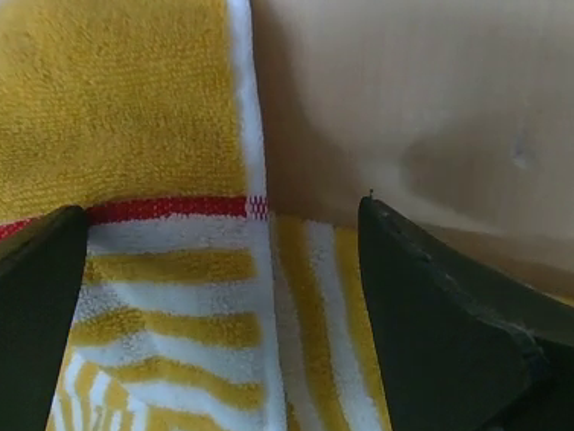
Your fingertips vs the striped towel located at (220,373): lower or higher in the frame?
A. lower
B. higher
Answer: B
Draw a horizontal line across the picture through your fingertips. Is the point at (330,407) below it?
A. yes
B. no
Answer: A
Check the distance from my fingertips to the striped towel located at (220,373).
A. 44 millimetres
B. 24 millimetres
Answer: A
